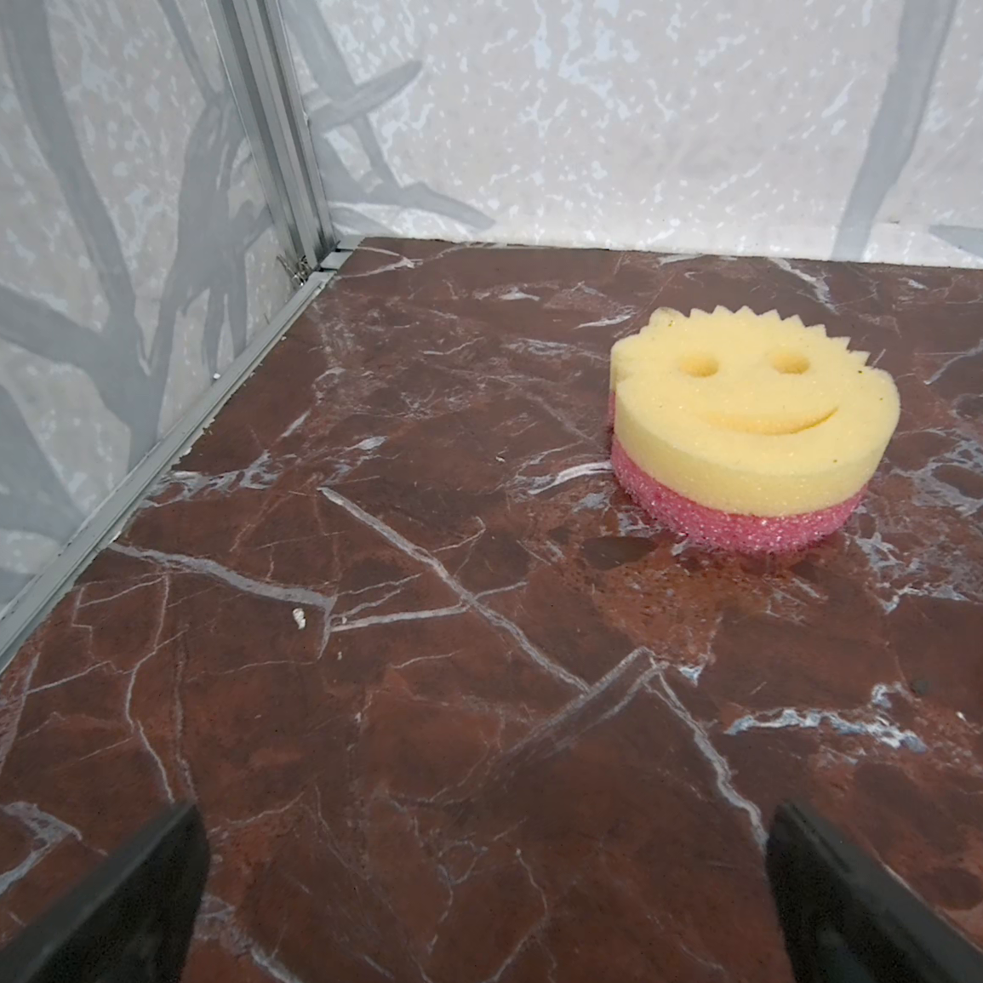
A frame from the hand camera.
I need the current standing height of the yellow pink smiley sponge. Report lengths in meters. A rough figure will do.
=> 0.04
